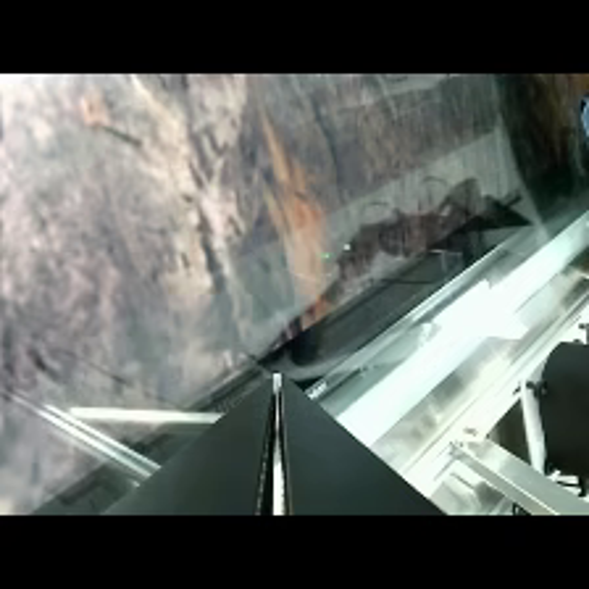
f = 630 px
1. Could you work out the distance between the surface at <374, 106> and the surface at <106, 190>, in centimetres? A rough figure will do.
Best guess: 24 cm.
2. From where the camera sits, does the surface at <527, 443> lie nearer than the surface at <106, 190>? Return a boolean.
False
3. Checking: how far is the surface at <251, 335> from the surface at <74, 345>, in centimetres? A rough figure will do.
Around 13 cm, point to point.
